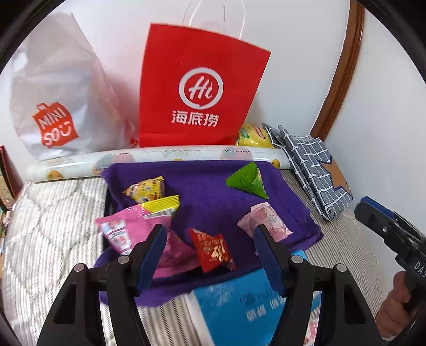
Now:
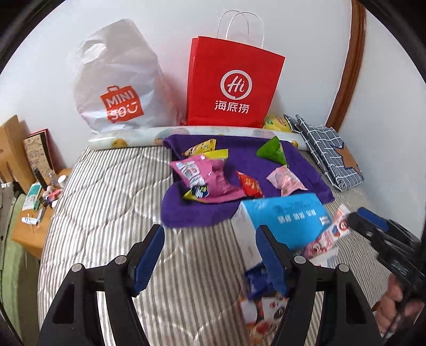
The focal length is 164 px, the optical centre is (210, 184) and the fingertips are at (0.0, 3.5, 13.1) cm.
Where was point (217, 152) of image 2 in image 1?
[161, 201]
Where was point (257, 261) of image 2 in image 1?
out of view
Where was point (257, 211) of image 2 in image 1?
[215, 308]
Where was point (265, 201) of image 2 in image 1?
[229, 289]
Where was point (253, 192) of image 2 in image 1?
[215, 264]
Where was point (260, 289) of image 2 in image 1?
out of view
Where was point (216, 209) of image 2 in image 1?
[162, 290]
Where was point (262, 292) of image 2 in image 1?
out of view
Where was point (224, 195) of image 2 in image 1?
[175, 267]
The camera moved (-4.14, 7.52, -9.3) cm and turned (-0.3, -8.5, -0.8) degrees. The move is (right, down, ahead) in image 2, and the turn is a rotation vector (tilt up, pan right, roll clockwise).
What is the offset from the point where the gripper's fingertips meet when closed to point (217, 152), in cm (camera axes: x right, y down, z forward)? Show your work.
In image 1: (161, 201)
Lens distortion: small
Without the rotation = (161, 201) rotated by (0.3, 8.5, 0.8) degrees = (186, 199)
Shift in y = 199 - 152 = 47 px
Pixels from centre = 199 - 184 = 15 px
Depth = (focal length × move down - pixels from centre × move ahead) / shift = (164 × 7.52 - 15 × (-9.3)) / 47 = (1233.28 - (-139.5)) / 47 = 1372.78 / 47 = 29.2 cm
Right of the camera ≈ 1.3 cm
Down from the camera ≈ -5.9 cm
Offset = (right, down, depth) - fingertips = (1.3, -5.9, 29.2) - (0.0, 3.5, 13.1) = (1.3, -9.4, 16.1) cm
If I closed now, would that point be between the fingertips? no
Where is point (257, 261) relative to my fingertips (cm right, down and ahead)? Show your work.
In image 1: out of view, so can't triangulate
Depth by eye ≈ 17.8 cm
Right of the camera ≈ 5.8 cm
Down from the camera ≈ 9.3 cm
Offset = (right, down, depth) - fingertips = (5.8, 9.3, 17.8) - (0.0, 3.5, 13.1) = (5.8, 5.8, 4.7) cm
If I closed now, would that point be between the fingertips? no
